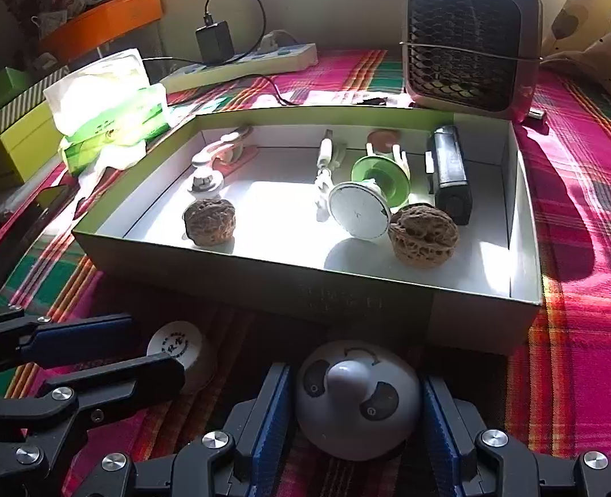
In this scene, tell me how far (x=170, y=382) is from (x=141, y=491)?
2.18 inches

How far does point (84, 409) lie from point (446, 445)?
0.339ft

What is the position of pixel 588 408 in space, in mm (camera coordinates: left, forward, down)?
(-110, 93, 61)

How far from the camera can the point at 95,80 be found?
32.3 centimetres

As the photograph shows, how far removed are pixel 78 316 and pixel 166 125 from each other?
0.26m

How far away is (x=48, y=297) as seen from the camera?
0.21 metres

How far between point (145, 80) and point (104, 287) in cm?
29.4

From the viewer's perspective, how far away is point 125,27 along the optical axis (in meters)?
0.51

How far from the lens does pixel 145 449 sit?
120mm

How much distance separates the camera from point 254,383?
136 mm

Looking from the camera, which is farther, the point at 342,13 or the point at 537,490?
the point at 342,13

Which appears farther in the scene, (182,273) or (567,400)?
(182,273)

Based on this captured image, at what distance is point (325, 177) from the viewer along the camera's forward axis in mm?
207

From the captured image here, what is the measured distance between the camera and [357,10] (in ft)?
1.66

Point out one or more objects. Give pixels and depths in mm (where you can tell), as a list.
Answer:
- bottle [178, 352]
- white dome-shaped gadget [357, 400]: 99 mm

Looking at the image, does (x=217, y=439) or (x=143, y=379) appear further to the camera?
(x=143, y=379)

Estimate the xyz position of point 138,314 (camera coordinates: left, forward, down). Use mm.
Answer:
(93, 175, 33)

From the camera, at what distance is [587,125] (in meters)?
0.26
